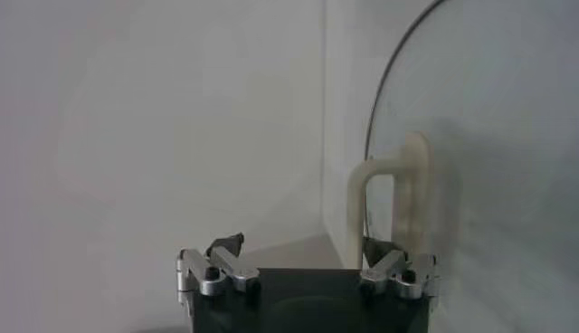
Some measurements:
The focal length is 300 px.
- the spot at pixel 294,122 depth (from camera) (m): 0.518
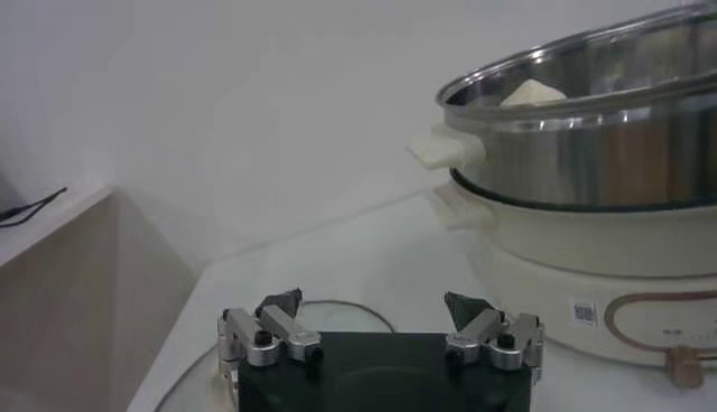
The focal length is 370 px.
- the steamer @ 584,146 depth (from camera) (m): 0.223
